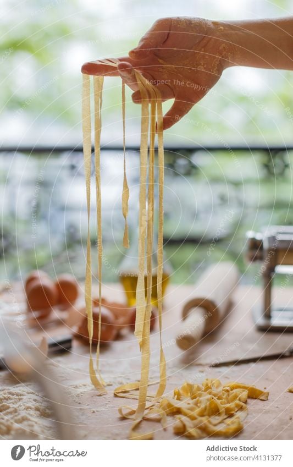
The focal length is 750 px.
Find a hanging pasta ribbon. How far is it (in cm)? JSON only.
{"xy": [88, 204], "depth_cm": 86.4}
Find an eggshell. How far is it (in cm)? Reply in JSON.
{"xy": [104, 327], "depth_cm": 98.7}
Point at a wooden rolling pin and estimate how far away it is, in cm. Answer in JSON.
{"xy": [208, 303], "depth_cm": 101.9}
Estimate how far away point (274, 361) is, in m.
0.908
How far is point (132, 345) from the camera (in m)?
0.984
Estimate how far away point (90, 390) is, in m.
0.839
